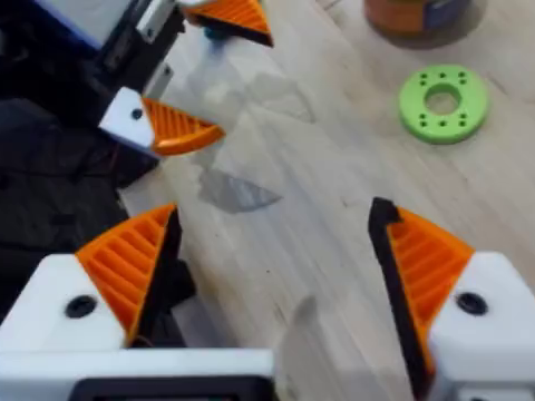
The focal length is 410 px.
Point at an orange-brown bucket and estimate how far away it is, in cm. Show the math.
Pixel: (404, 17)
Opposite edges: (368, 17), (456, 17)
Apparent span = 456 - 368 = 88 px
Real span ~ 9.4 cm
Distance = focal length * real span / apparent span = 410 * 9.4 / 88 = 43.8 cm
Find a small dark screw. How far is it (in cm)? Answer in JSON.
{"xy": [81, 305], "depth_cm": 15.9}
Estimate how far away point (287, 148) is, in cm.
49.1
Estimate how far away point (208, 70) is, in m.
0.55
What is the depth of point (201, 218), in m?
0.50
